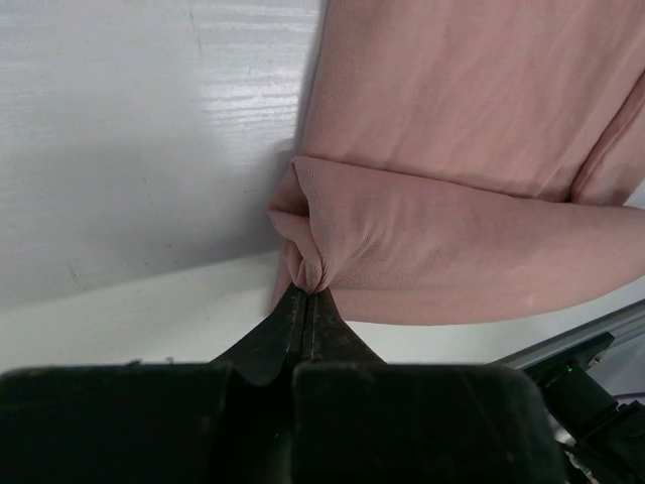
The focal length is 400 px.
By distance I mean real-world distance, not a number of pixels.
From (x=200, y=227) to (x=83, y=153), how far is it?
1.71 inches

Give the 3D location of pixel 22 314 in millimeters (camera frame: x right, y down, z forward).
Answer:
(-102, 22, 131)

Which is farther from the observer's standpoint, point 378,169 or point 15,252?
point 378,169

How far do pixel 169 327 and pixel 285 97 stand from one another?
104mm

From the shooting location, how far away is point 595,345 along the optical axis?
0.470 m

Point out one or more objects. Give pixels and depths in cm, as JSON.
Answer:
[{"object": "low roll", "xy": [443, 247], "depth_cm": 17.0}]

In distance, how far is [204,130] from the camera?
0.394 feet

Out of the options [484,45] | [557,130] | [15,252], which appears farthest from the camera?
[557,130]

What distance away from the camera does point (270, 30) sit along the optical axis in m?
0.111

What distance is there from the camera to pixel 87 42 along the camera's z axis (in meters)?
0.094

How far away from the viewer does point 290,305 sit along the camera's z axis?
0.116 metres

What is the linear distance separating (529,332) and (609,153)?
0.202 meters

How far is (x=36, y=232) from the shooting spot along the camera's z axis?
0.382 ft

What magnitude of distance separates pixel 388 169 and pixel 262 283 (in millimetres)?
72

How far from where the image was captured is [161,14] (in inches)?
3.84

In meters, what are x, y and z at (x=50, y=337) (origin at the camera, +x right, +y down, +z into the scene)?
(-0.099, 0.032, 0.141)

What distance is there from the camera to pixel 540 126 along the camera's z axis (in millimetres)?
185

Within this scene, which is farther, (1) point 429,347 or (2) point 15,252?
(1) point 429,347
